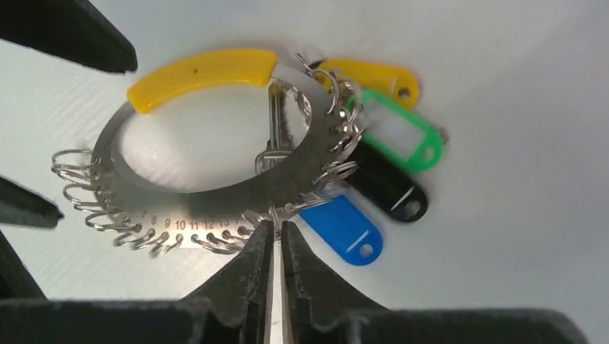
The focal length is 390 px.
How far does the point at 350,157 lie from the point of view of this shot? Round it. Its depth is about 18 cm.
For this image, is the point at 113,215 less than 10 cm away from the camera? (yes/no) No.
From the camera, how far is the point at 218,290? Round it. Looks like 8 cm.
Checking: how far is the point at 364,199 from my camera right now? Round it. 19 cm, roughly.
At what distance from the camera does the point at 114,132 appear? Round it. The camera is 20 cm from the point at 114,132.
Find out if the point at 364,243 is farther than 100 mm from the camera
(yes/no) Yes.
